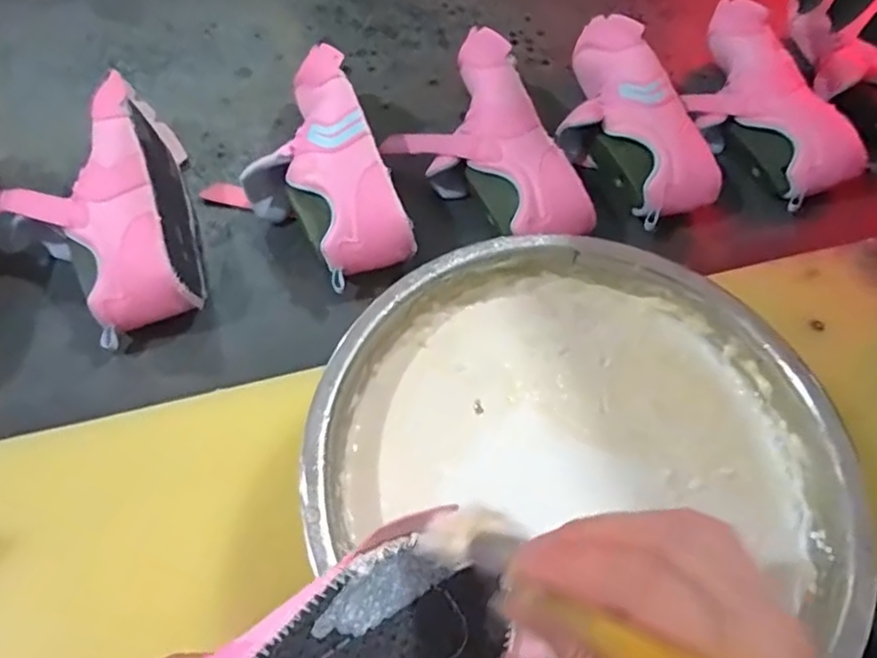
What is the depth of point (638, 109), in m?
0.654
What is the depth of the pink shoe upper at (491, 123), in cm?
65.5
